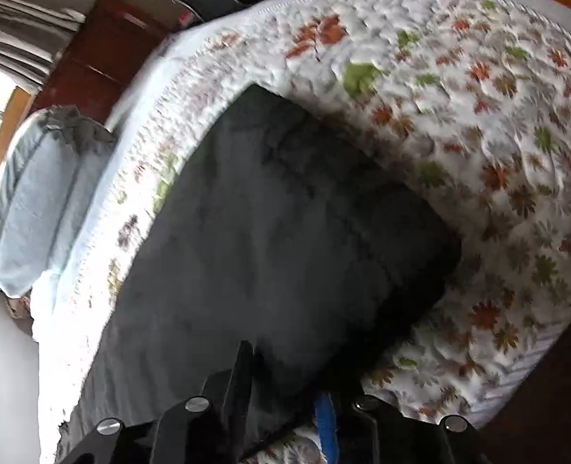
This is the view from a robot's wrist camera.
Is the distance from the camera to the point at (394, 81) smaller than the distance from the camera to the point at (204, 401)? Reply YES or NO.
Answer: NO.
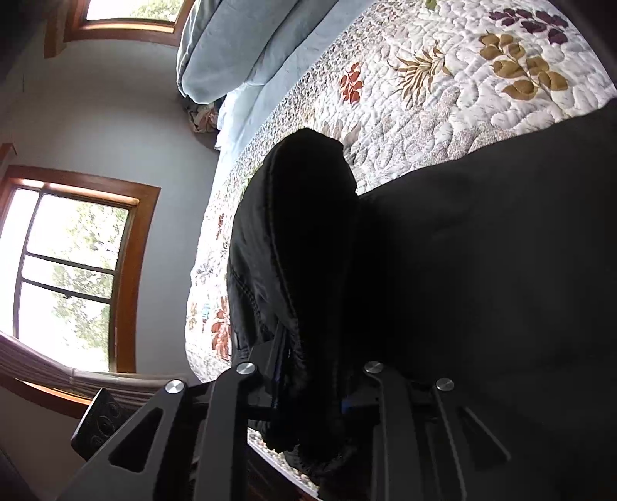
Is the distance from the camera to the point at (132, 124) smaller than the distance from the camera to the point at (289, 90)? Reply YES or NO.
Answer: NO.
